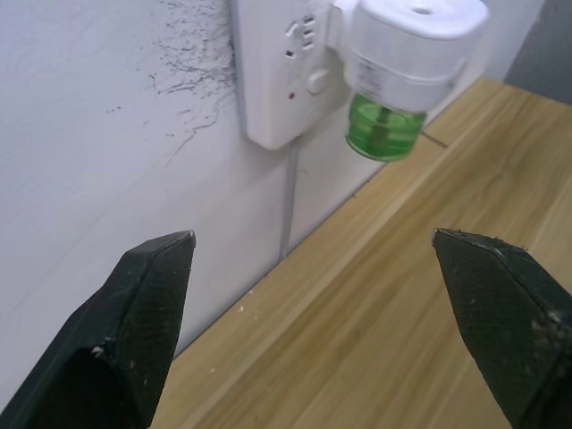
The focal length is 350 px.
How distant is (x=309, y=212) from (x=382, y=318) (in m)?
0.129

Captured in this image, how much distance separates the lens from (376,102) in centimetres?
17.3

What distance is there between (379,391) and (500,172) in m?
0.333

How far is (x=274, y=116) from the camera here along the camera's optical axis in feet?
0.652

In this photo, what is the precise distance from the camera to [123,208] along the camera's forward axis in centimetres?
18.8

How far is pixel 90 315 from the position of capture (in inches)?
2.47

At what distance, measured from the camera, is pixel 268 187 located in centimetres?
28.3

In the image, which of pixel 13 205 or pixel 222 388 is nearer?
pixel 13 205

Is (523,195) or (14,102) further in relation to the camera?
(523,195)

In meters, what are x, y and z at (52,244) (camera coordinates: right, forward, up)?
(-0.112, 0.169, -0.016)

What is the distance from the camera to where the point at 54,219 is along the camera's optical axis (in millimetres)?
162

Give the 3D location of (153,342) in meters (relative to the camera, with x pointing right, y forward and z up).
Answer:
(-0.026, 0.071, -0.026)

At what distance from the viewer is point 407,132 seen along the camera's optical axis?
7.38 inches

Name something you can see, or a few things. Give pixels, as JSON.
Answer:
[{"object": "grey cable", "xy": [288, 202]}]

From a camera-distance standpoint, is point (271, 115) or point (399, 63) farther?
point (271, 115)

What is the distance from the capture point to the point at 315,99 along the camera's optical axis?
0.721ft

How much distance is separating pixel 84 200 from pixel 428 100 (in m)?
0.169

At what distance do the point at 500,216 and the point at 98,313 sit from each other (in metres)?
0.455
